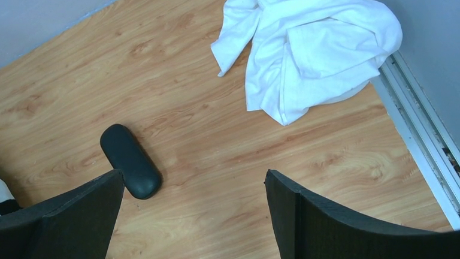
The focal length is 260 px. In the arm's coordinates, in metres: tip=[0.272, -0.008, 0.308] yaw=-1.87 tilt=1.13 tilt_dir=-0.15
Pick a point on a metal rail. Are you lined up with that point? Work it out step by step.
Metal rail: at (425, 144)
Going straight down, the gripper lands at: (255, 195)
Offset right in the picture ≈ 0.247 m
Offset up in the picture ≈ 0.069 m
Picture right, in the arm's axes = (cos(yaw), sin(yaw)) = (cos(-1.87), sin(-1.87)) = (-0.295, -0.956)
Picture up, in the arm's axes = (-sin(yaw), cos(yaw)) = (0.956, -0.295)
Move = offset right × picture right + offset up × picture up = 0.247 × (-0.295, -0.956) + 0.069 × (0.956, -0.295) = (-0.007, -0.256) m
Goal = tip + move = (0.272, -0.008) + (-0.007, -0.256) = (0.265, -0.264) m
Length of the move = √((-0.007)² + (-0.256)²) = 0.256 m
Lined up (within 0.02 m)? 0.256 ≥ 0.02, so no
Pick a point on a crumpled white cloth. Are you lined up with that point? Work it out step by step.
Crumpled white cloth: at (305, 51)
Going straight down, the gripper lands at: (255, 195)
Offset right in the picture ≈ 0.092 m
Offset up in the picture ≈ 0.203 m
Picture right, in the arm's axes = (cos(yaw), sin(yaw)) = (cos(-1.87), sin(-1.87)) = (-0.295, -0.956)
Picture up, in the arm's axes = (-sin(yaw), cos(yaw)) = (0.956, -0.295)
Move = offset right × picture right + offset up × picture up = 0.092 × (-0.295, -0.956) + 0.203 × (0.956, -0.295) = (0.167, -0.148) m
Goal = tip + move = (0.272, -0.008) + (0.167, -0.148) = (0.439, -0.156) m
Length of the move = √(0.167² + (-0.148)²) = 0.223 m
Lined up (within 0.02 m)? 0.223 ≥ 0.02, so no
